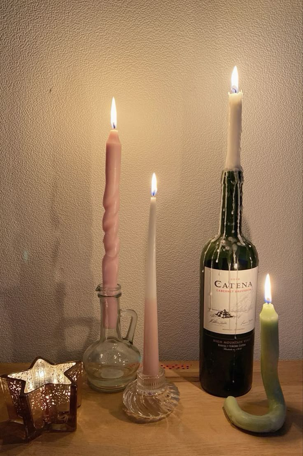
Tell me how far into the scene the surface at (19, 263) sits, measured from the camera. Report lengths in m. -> The surface at (19, 263) sits about 0.873 metres away.
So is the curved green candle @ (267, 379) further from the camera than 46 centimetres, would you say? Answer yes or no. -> Yes.
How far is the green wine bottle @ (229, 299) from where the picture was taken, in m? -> The green wine bottle @ (229, 299) sits about 0.757 metres away.
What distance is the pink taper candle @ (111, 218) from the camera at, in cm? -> It's 77.4 centimetres away.
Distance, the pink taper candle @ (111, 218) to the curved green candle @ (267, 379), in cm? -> Roughly 28.7 centimetres.
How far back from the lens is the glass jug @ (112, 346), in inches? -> That's 32.0 inches.
